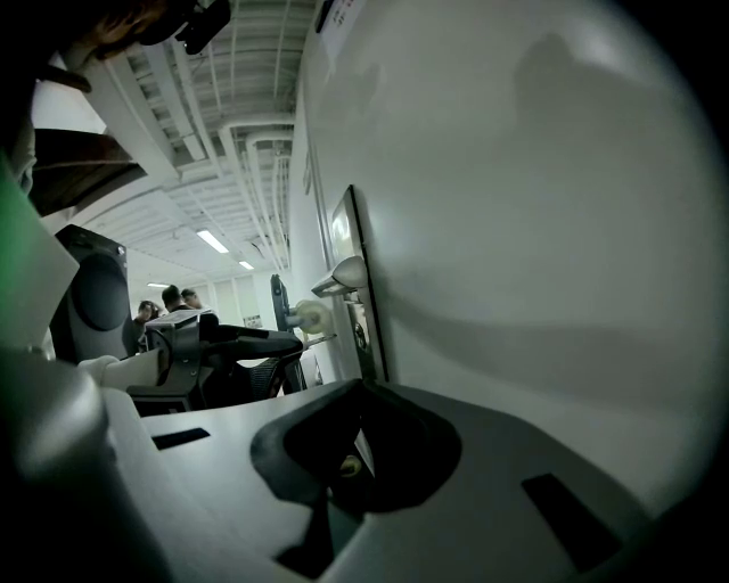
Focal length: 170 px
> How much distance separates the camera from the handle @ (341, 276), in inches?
About 4.7 inches.
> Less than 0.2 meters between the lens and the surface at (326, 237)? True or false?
False.
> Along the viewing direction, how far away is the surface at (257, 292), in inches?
About 164.9 inches.
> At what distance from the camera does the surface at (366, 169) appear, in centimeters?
About 16.5 centimeters.
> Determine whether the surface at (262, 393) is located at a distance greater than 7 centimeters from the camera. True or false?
True.
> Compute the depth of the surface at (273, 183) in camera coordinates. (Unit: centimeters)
About 141.8 centimeters.
